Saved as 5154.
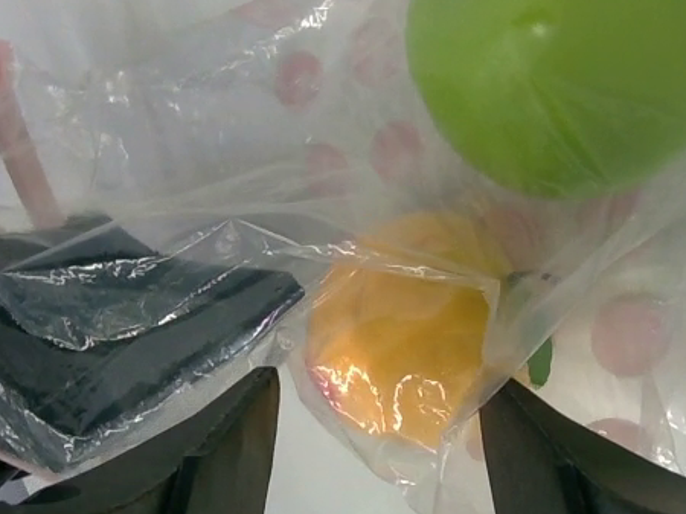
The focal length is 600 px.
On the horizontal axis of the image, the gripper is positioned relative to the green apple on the left.
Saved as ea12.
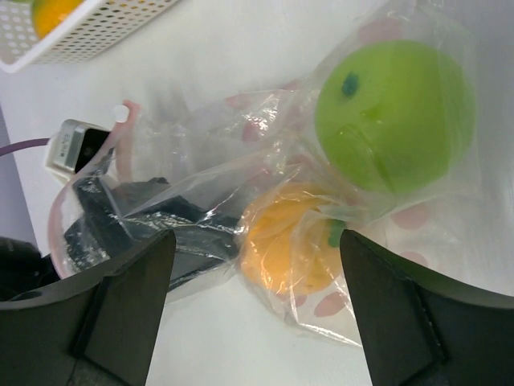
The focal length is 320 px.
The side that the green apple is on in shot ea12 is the right.
